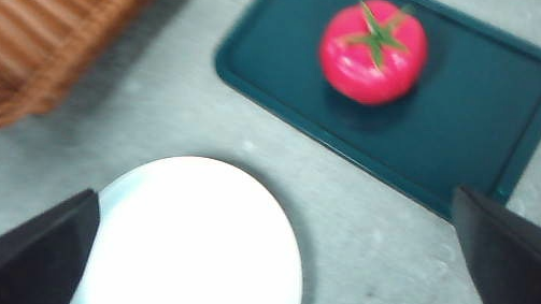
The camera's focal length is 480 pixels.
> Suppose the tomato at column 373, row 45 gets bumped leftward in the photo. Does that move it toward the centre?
yes
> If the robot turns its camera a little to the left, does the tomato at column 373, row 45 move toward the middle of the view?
no
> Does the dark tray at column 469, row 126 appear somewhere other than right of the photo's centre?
no
